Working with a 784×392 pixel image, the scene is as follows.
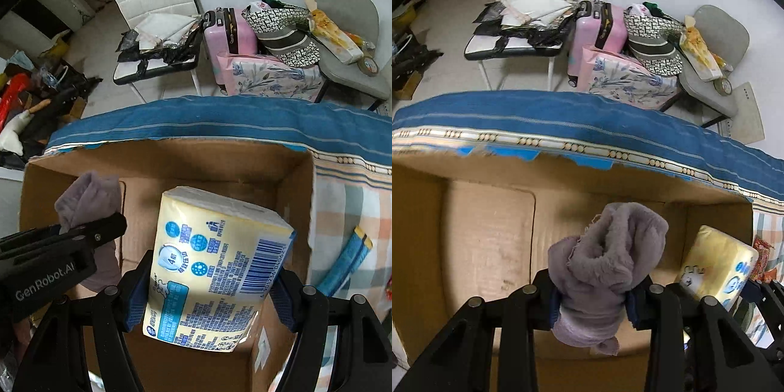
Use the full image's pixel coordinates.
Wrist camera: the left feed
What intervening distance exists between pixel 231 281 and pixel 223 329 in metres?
0.037

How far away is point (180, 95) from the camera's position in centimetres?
111.0

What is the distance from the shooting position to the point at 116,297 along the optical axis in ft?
0.224

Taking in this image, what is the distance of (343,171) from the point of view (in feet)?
0.604

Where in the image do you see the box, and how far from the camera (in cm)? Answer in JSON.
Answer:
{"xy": [217, 169], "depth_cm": 17.7}

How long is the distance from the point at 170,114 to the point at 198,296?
9.80 inches

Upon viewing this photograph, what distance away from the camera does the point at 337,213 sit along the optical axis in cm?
18.1

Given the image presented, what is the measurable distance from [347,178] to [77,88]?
5.998 ft

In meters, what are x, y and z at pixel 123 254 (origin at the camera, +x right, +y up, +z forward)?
(-0.105, -0.083, 0.245)

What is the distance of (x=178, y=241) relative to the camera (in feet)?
0.267

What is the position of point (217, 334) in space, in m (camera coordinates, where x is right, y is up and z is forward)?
(0.012, -0.083, 0.088)

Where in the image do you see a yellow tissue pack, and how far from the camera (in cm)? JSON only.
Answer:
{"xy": [220, 265], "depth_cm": 8.1}

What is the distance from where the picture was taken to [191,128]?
243 millimetres

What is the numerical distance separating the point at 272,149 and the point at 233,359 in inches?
10.34

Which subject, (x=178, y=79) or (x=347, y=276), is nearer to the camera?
(x=347, y=276)

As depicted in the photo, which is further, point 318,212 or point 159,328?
point 318,212

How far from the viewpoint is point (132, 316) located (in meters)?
0.066

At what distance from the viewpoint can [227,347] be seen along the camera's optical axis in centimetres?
9.1

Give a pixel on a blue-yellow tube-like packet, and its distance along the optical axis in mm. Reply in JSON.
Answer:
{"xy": [347, 259], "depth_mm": 164}

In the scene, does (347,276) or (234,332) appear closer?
(234,332)
